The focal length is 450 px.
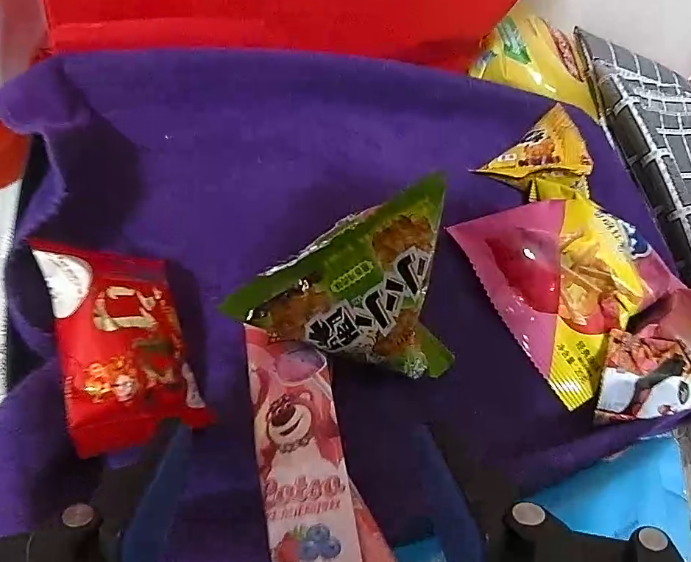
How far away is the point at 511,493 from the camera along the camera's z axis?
78 mm

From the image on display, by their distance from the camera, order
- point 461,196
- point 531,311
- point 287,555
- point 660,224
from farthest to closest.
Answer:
1. point 660,224
2. point 461,196
3. point 531,311
4. point 287,555

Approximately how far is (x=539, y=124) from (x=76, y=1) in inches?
9.78

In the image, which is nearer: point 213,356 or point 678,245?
point 213,356

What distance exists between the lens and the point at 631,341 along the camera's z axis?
6.62 inches

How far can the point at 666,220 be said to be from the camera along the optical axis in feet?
0.835

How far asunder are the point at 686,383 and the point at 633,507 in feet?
0.204

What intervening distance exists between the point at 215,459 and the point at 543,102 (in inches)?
10.91

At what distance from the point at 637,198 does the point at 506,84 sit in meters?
0.113

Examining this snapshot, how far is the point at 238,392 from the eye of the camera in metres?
0.155

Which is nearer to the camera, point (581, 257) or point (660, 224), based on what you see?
point (581, 257)

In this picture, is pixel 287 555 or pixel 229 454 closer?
pixel 287 555

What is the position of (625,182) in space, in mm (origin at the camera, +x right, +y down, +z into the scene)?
(188, -68, 255)

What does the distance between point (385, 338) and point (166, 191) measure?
0.111 metres

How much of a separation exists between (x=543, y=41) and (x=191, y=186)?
275 millimetres

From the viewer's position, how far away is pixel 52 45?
6.07 inches

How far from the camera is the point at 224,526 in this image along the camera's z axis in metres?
0.121

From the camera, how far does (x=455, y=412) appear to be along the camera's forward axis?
0.590ft

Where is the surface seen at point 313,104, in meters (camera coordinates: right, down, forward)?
(-0.015, -0.090, 0.217)

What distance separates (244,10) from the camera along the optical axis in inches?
6.86

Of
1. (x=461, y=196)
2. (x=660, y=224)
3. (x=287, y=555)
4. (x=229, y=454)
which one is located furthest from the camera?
(x=660, y=224)

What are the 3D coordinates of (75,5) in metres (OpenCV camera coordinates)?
(-0.112, -0.122, 0.143)

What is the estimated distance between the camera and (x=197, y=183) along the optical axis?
0.613 feet
